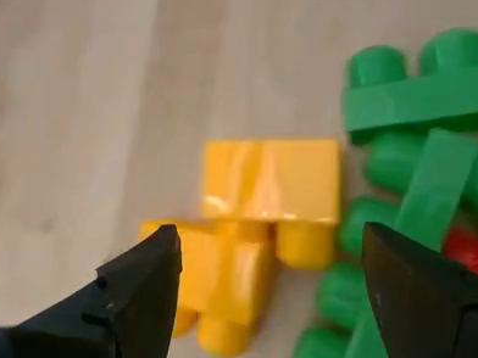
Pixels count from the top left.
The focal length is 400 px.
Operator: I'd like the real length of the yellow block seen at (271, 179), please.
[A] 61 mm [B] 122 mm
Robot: [A]
